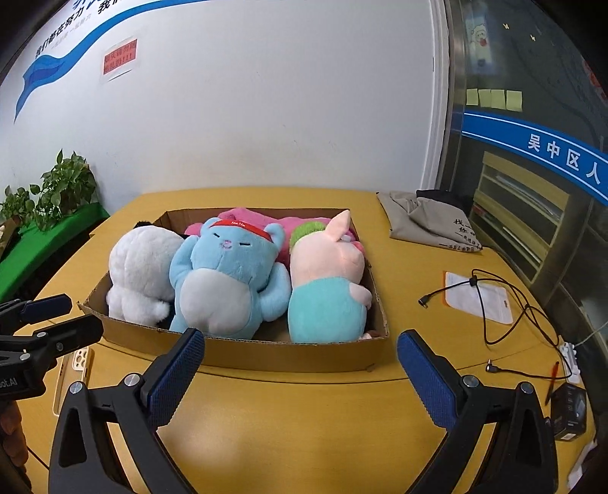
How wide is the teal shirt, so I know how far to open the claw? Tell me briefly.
About 96 mm across.

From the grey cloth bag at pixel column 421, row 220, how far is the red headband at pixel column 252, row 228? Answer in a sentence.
The distance is about 505 mm.

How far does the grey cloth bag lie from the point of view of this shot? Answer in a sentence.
The grey cloth bag sits about 599 mm away.

